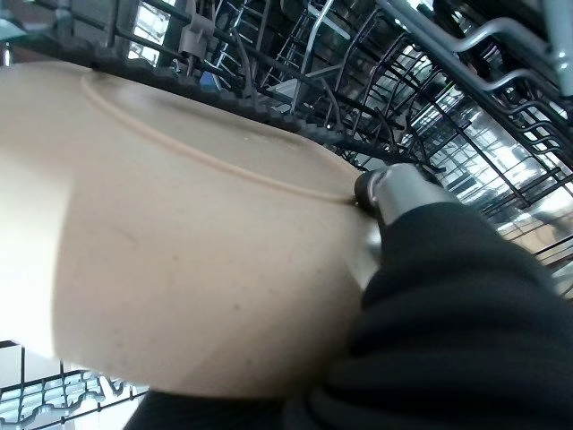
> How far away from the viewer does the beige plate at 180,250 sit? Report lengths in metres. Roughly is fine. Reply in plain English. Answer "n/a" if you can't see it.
Roughly 0.06 meters from the viewpoint.
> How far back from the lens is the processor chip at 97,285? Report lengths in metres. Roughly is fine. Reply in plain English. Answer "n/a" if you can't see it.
n/a
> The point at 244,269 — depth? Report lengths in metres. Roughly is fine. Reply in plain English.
The camera is 0.06 meters from the point at 244,269.
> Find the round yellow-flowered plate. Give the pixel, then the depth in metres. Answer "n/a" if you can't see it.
n/a
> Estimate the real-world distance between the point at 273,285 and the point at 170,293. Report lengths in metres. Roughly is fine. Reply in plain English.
I get 0.02 meters.
